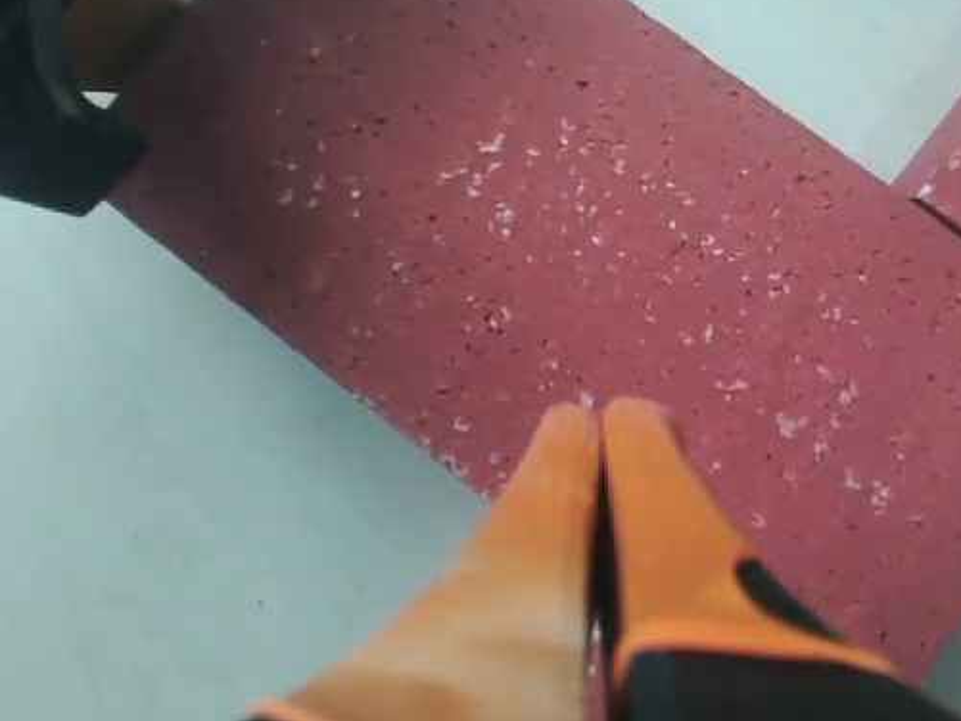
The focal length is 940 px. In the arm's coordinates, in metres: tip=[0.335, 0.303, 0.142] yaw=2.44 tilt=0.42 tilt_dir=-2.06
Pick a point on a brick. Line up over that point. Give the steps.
Brick: at (436, 156)
Where the gripper would land: (641, 382)
Gap right in the picture ≈ -0.051 m
Gap up in the picture ≈ 0.054 m
Picture right, in the arm's axes = (cos(yaw), sin(yaw)) = (cos(2.44), sin(2.44)) = (-0.764, 0.645)
Picture up, in the arm's axes = (-sin(yaw), cos(yaw)) = (-0.645, -0.764)
Move = gap right * picture right + gap up * picture up = -0.051 * (-0.764, 0.645) + 0.054 * (-0.645, -0.764) = (0.004, -0.074) m
Target = tip + move = (0.335, 0.303) + (0.004, -0.074) = (0.339, 0.229) m
Distance to move = sqrt(0.004^2 + (-0.074)^2) = 0.074 m
Lined up to begin with (within 0.02 m)? 0.074 >= 0.02, so no
